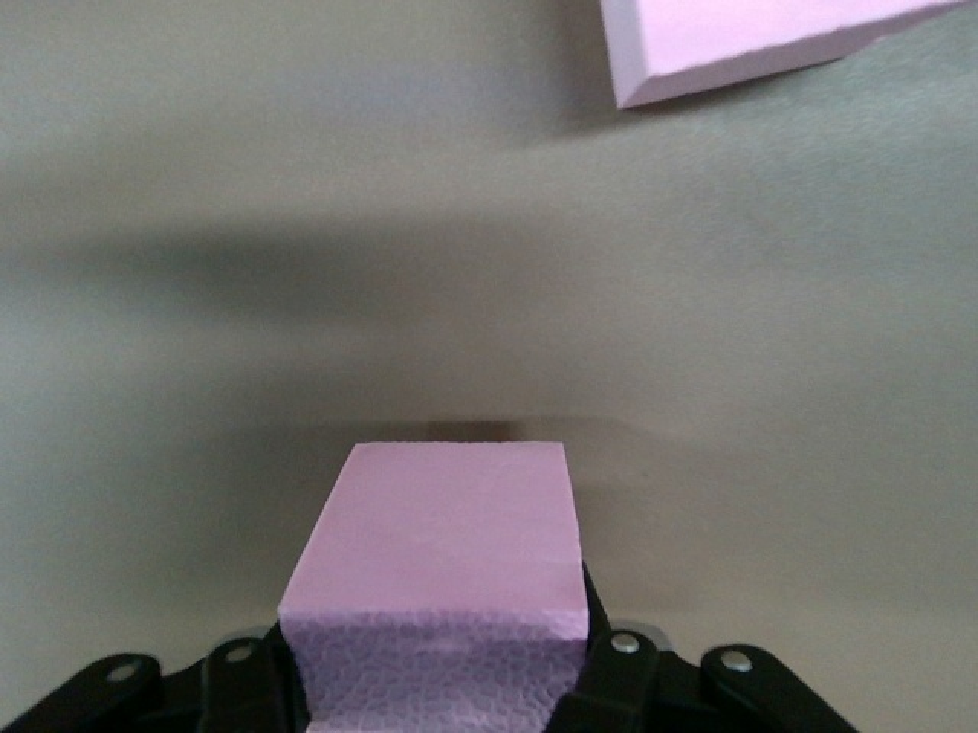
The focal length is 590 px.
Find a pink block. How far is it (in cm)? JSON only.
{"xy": [433, 611], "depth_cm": 10.6}
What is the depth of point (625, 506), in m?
0.192
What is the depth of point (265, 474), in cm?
20.4
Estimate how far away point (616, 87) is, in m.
0.144
